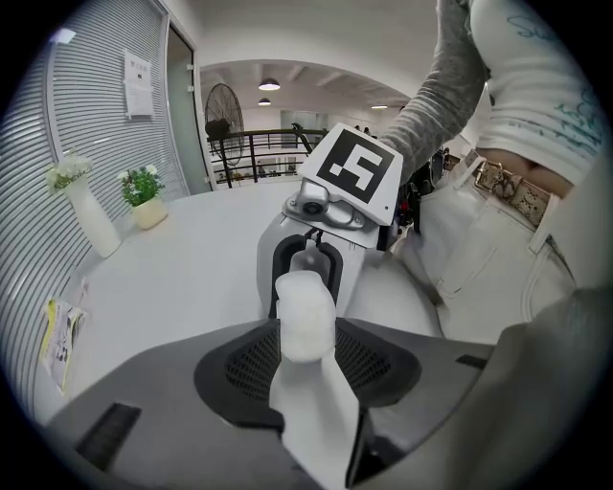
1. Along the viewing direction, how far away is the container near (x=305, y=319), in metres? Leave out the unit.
0.099
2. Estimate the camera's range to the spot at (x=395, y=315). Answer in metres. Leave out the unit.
0.176
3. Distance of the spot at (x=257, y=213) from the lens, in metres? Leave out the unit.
0.364
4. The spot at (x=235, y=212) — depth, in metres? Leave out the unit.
0.368
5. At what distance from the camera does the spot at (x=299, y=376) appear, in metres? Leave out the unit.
0.117
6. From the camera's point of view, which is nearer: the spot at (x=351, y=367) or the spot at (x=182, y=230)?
spot at (x=351, y=367)
